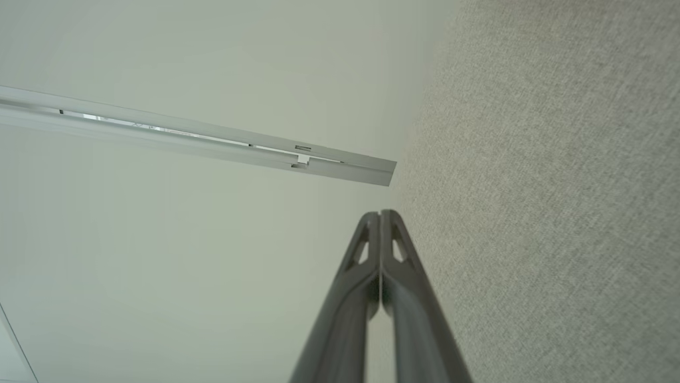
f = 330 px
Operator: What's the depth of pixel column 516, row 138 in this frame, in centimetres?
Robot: About 19.5 cm from the camera.
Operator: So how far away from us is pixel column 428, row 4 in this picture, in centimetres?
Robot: Depth: 61.0 cm.
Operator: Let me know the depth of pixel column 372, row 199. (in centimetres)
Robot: About 83.7 cm.
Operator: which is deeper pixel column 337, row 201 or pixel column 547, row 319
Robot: Pixel column 337, row 201.
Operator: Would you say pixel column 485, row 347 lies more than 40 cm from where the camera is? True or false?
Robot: False
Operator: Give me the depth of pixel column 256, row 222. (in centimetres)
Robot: Looks like 85.6 cm.
